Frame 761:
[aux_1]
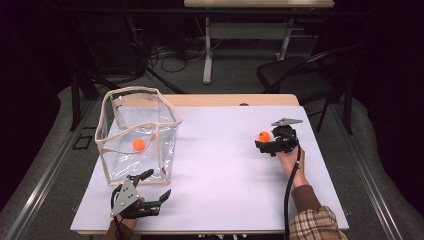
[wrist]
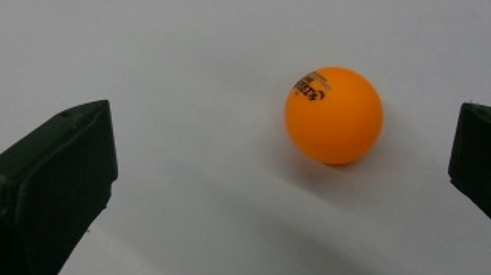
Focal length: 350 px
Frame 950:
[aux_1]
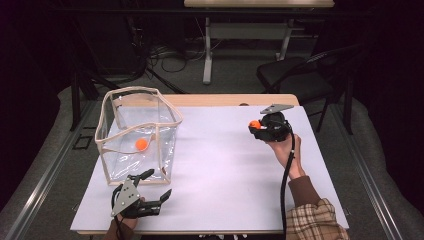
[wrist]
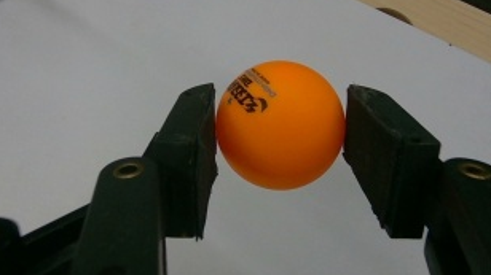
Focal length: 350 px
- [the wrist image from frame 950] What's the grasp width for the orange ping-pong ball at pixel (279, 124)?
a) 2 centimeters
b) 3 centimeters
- b) 3 centimeters
